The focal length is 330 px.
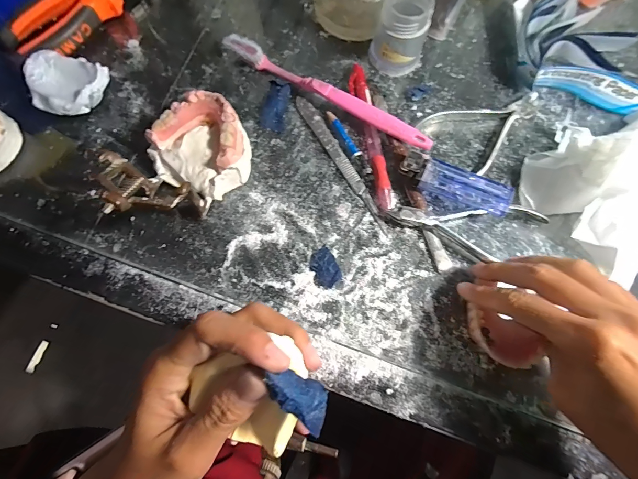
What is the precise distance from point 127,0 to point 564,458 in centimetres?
51.2

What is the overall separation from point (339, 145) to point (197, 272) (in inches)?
5.97

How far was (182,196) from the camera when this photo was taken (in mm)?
207

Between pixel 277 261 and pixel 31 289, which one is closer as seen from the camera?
pixel 277 261

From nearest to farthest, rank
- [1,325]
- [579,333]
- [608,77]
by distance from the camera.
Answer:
1. [579,333]
2. [608,77]
3. [1,325]

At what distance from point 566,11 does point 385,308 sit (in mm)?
304

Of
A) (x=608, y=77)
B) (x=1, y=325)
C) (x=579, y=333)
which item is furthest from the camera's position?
(x=1, y=325)

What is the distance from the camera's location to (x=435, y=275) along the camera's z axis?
0.809 feet

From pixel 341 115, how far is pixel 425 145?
0.250 ft

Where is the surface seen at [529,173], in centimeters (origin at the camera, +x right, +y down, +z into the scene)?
(16.8, -5.2, 27.0)

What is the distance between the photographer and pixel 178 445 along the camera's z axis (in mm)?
144

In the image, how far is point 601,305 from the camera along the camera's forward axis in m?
0.171

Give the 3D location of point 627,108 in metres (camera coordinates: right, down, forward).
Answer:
(0.255, -0.107, 0.284)

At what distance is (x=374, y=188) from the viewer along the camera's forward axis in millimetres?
264

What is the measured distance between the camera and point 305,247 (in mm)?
251

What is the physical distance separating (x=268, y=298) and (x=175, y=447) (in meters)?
0.111

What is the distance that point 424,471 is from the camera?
382 mm

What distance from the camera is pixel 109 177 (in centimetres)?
21.0

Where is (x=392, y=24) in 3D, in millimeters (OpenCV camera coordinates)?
(56, -164, 261)

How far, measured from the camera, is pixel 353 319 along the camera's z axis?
0.235 meters

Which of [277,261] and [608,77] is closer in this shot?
[277,261]

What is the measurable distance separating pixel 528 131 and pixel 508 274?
0.148m
